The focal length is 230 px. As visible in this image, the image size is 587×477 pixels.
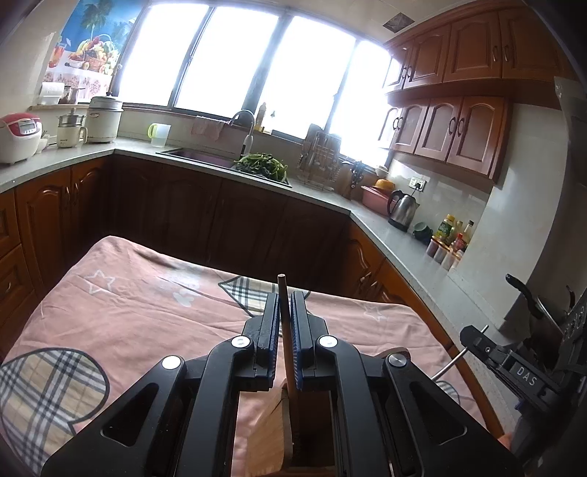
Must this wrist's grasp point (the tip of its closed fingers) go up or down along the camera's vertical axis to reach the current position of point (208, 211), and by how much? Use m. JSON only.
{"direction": "up", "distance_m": 0.194}

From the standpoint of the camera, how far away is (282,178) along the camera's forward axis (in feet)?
4.353

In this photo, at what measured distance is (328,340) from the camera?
0.078 m

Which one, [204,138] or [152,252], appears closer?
[152,252]

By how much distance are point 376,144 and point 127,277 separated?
1.809 meters

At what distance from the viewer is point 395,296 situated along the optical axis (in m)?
0.704

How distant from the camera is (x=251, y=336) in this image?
0.085m

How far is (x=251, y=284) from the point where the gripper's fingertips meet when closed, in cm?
32.0

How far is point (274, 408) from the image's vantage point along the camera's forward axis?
0.443ft

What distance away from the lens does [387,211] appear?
1.329 m

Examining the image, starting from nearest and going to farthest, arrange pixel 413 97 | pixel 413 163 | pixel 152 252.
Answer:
pixel 152 252 < pixel 413 97 < pixel 413 163

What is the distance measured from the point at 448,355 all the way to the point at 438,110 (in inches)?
49.05

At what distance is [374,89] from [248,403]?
212.7cm

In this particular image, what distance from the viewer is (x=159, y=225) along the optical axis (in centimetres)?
117.8

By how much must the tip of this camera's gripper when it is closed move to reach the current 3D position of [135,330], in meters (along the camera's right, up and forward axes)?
(-0.203, -0.089, 0.118)

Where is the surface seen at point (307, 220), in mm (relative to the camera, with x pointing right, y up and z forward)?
(136, 111, 1223)

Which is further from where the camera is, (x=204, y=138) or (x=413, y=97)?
(x=204, y=138)

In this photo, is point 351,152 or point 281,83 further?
point 351,152

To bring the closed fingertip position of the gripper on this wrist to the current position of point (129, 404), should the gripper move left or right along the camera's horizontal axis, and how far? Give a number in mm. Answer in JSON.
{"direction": "left", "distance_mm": 45}

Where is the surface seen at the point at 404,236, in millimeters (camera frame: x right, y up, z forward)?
(672, 24, 1122)

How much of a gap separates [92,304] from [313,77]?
2.000m

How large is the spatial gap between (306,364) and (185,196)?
120.2 cm

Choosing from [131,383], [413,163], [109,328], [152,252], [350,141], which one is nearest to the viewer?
[131,383]

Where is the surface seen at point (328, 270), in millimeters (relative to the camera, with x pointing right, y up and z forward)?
(268, -170, 1287)

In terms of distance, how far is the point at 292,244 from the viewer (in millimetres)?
1285

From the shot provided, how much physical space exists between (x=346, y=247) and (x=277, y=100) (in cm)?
129.6

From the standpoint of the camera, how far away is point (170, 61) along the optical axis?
130.6 cm
